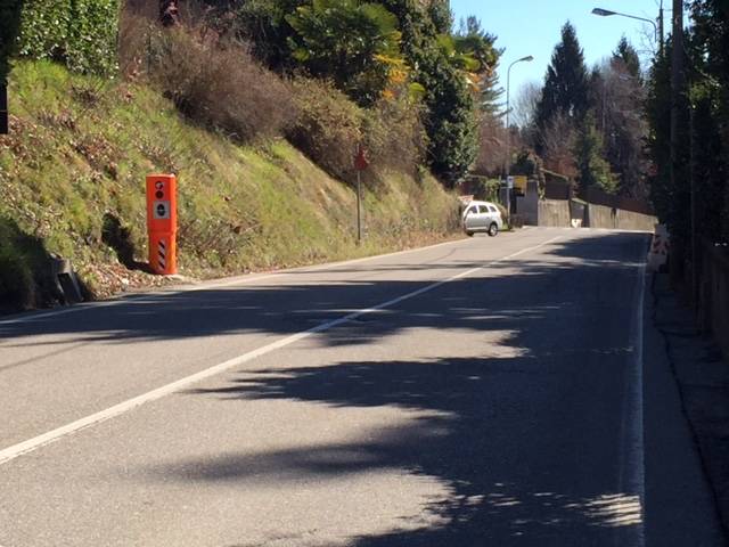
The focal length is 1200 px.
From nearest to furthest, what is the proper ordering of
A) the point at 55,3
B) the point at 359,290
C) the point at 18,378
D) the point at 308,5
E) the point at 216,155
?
the point at 18,378 → the point at 359,290 → the point at 55,3 → the point at 216,155 → the point at 308,5

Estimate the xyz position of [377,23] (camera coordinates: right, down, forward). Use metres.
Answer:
(0.48, -9.15, 43.91)

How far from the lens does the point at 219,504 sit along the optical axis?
6980mm

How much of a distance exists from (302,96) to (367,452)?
112 feet

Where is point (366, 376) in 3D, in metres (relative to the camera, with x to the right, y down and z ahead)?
(0.02, 1.00, 11.62)

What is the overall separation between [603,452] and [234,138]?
2952 centimetres

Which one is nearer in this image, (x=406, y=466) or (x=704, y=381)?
(x=406, y=466)

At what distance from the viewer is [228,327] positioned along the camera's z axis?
15.2 m

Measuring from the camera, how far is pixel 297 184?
129 feet

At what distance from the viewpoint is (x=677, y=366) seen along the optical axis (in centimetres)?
1312

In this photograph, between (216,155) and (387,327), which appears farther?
(216,155)

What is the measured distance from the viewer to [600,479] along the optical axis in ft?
25.5

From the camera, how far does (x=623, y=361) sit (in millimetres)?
13164

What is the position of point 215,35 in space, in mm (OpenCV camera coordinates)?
(-4505, -7198, 36344)

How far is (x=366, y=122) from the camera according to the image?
44625mm

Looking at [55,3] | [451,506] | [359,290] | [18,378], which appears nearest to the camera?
[451,506]

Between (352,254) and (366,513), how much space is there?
30051 mm

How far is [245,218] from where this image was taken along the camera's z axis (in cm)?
3178

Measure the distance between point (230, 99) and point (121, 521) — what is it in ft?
96.7

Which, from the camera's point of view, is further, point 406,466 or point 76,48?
point 76,48

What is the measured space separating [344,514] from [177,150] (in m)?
25.0

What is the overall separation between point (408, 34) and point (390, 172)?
6361 millimetres

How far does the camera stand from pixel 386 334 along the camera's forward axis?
14.9 metres
